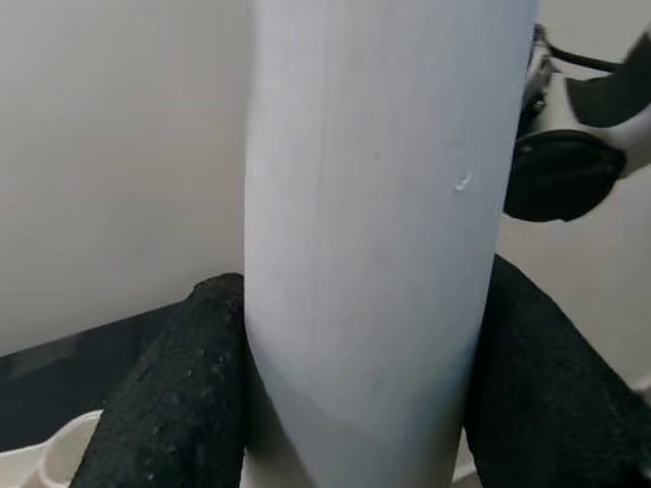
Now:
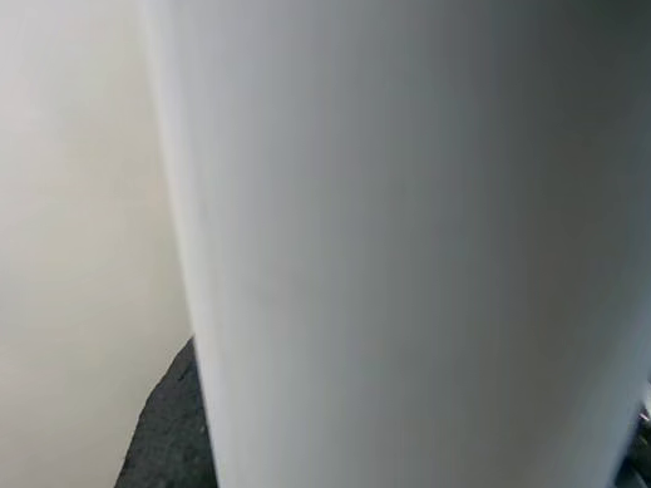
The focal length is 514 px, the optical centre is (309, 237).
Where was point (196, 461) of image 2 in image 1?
on the gripper
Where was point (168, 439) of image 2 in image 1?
on the gripper
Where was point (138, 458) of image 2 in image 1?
on the gripper
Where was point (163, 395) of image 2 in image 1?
on the gripper
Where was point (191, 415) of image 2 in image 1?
on the gripper
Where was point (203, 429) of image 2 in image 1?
on the gripper
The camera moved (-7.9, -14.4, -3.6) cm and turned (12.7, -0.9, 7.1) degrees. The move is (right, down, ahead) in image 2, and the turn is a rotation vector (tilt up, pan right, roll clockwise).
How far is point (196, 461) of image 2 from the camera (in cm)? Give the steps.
Match in image 1: it moves with the camera, so can't triangulate
Depth by eye ≈ 5.8 cm
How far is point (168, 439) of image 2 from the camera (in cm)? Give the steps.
Match in image 1: it moves with the camera, so can't triangulate
Depth by eye ≈ 6.2 cm
